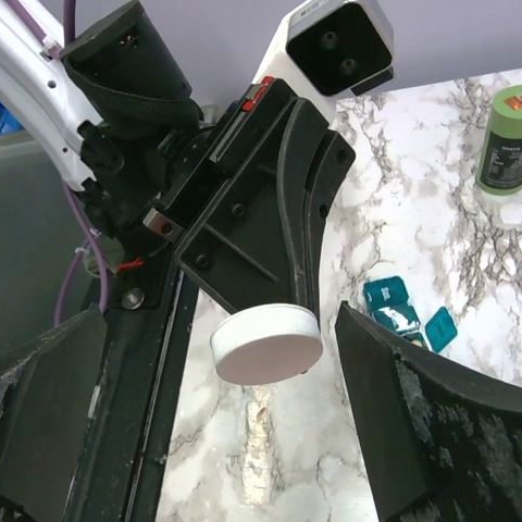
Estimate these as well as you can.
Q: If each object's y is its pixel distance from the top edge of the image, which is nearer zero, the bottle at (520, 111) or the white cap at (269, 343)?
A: the bottle
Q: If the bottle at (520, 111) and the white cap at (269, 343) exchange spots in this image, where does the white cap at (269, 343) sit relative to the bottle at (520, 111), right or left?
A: right
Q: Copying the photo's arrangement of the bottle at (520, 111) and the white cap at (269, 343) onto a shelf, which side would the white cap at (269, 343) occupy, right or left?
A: left
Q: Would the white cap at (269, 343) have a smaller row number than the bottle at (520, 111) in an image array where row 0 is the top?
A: no
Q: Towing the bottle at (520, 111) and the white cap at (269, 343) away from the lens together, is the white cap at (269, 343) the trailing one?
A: yes
